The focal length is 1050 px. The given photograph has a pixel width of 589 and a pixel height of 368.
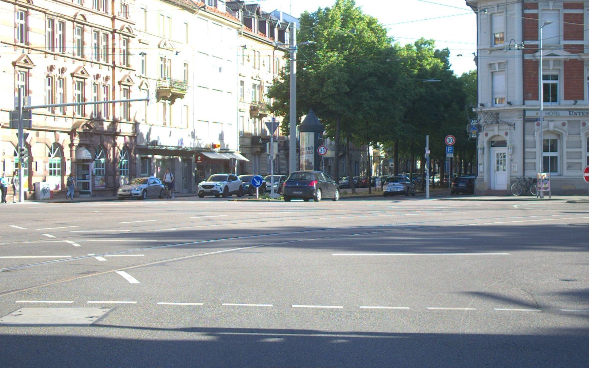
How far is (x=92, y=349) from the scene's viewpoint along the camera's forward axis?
8216 millimetres

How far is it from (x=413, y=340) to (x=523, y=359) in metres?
1.03

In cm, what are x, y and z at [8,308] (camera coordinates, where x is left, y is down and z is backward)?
(281, 126, -1040)

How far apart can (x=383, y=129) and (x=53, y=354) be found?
2842 inches

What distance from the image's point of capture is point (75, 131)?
2638 inches

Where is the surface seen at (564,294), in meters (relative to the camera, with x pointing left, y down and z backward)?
(-3.17, 1.33, -12.27)

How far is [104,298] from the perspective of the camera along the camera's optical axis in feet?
36.8

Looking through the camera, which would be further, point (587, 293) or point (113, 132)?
point (113, 132)

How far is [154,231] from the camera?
2245 centimetres

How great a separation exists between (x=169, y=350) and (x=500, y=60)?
5267cm

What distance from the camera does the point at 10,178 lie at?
55.9m

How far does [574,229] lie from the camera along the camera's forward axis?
2307 cm

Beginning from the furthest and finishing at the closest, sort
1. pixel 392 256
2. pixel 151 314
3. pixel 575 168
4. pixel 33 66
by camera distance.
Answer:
1. pixel 33 66
2. pixel 575 168
3. pixel 392 256
4. pixel 151 314

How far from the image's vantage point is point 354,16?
232 ft

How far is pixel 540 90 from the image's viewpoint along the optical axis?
57519 mm

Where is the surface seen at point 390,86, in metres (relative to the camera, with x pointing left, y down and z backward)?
(-6.42, -6.10, -68.79)

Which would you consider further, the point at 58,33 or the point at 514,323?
the point at 58,33

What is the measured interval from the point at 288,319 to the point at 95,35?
6202cm

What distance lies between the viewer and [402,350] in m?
8.52

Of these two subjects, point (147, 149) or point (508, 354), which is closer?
point (508, 354)

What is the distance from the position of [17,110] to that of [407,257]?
154 feet

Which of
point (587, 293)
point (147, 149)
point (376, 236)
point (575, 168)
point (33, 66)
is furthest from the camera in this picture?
point (147, 149)

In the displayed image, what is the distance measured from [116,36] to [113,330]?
65.7 meters
